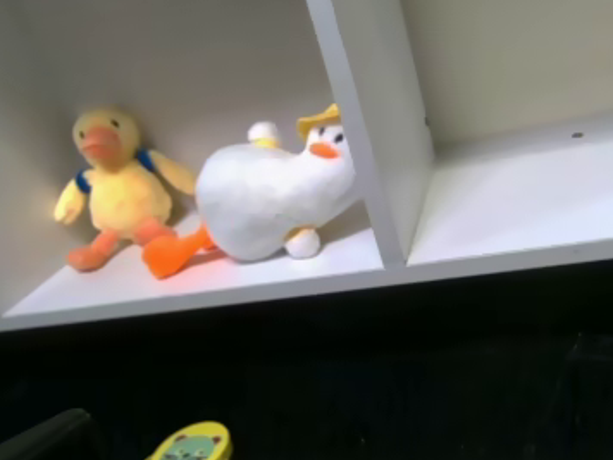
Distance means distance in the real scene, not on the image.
Can you estimate how far pixel (477, 292) is from pixel (205, 174)?
Answer:
Roughly 7.4 in.
Please estimate how far pixel (446, 385) lies from pixel (415, 259).
Answer:
Roughly 3.2 in.
Please estimate how far pixel (286, 388) lies from pixel (100, 293).
Answer:
Roughly 5.2 in.
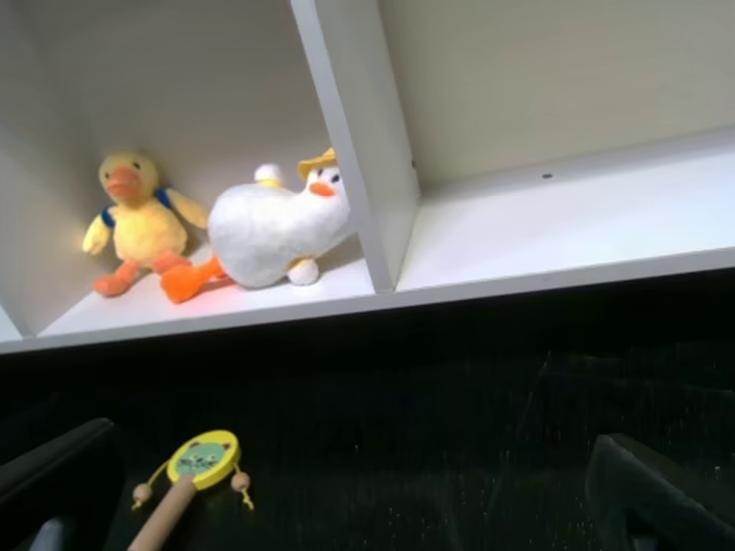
Can you estimate how far pixel (137, 283) is from pixel (437, 361)?
Answer:
Roughly 9.7 in.
Please estimate how far pixel (435, 43) lies from pixel (391, 386).
Answer:
Roughly 9.4 in.
Please estimate how far pixel (631, 26) lies from pixel (610, 239).
Answer:
Roughly 6.3 in.
